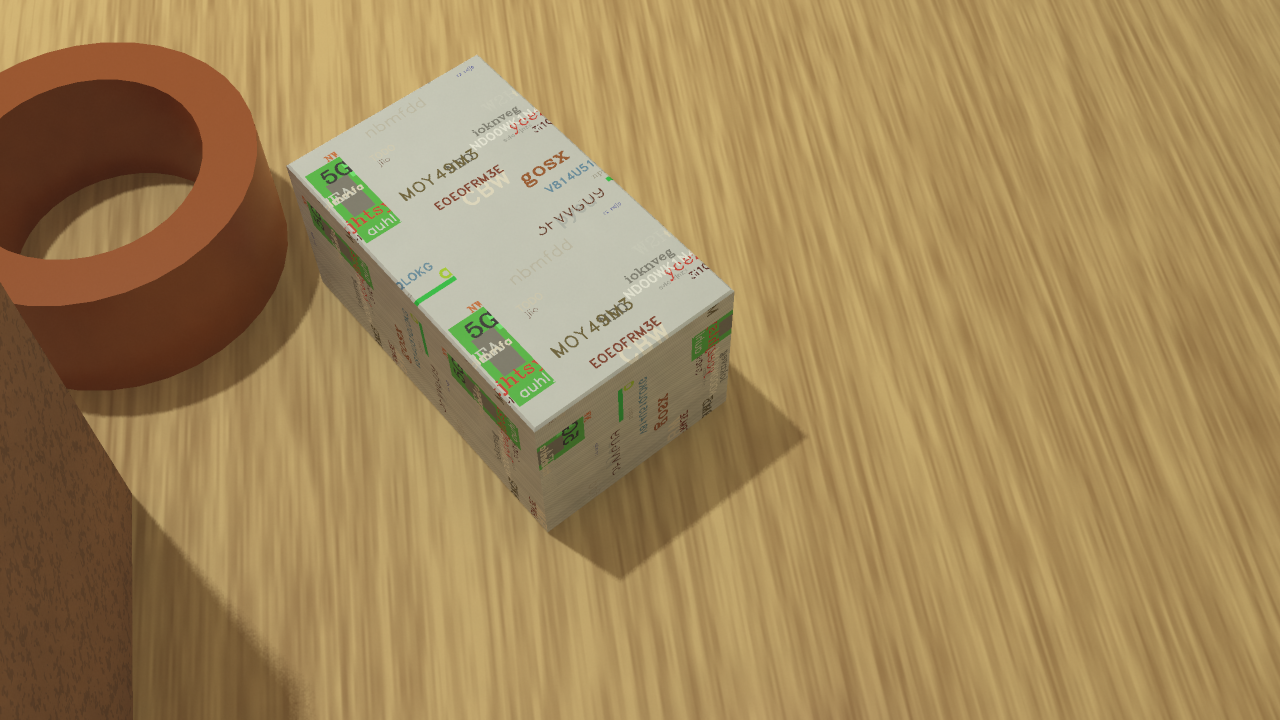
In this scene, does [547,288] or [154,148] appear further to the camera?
[154,148]

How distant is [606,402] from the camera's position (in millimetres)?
421

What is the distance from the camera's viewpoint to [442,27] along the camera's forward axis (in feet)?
1.888

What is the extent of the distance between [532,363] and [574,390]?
0.049 ft

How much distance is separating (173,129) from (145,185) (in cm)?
3.3

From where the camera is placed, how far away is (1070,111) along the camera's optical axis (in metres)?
0.549

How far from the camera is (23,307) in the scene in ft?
1.463

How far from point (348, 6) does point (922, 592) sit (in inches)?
12.64

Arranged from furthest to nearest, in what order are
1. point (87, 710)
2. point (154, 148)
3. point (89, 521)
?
1. point (154, 148)
2. point (89, 521)
3. point (87, 710)

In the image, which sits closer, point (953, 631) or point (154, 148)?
point (953, 631)

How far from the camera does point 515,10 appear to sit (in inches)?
22.85

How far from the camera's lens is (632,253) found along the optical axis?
0.436 m

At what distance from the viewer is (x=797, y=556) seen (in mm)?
450

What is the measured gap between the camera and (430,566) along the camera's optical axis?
449mm

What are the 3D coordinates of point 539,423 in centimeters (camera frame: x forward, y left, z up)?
(40.4, 2.8, -1.7)

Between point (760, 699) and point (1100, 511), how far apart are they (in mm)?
124

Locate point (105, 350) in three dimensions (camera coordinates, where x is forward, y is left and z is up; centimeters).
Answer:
(46.6, 16.9, 0.3)

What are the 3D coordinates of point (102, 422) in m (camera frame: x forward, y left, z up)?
(0.478, 0.174, -0.020)

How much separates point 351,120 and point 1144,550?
0.316m

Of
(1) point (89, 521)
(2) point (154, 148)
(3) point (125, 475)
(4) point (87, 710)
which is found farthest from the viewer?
(2) point (154, 148)

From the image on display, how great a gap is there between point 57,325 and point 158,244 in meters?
0.039

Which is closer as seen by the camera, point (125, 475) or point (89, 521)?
point (89, 521)

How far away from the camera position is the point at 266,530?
45.6cm
